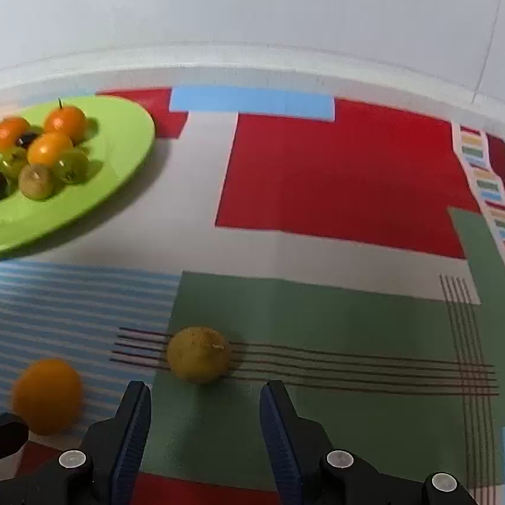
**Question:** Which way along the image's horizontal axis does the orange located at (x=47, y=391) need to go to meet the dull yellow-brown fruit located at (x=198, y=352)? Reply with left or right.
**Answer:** right

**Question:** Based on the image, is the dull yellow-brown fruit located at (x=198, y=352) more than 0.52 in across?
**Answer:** yes

